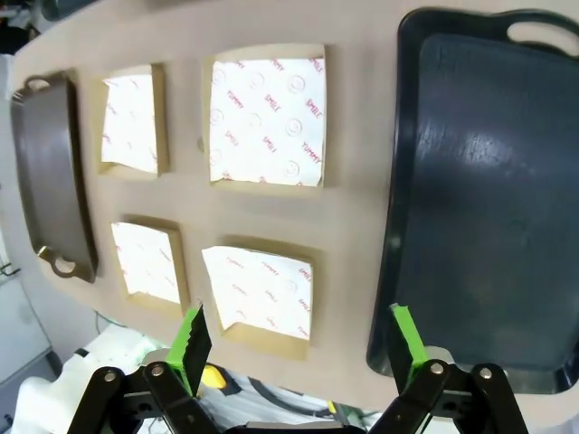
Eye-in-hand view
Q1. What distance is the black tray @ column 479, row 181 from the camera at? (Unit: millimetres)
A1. About 269 millimetres from the camera.

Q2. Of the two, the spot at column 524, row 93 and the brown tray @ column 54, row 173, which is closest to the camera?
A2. The spot at column 524, row 93 is closer.

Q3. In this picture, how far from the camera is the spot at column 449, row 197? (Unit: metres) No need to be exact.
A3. It's about 0.29 metres away.

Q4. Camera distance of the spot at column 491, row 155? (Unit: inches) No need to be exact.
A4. About 10 inches.

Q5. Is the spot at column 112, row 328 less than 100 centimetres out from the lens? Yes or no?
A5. Yes.

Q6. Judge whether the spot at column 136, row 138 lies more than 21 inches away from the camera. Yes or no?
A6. No.

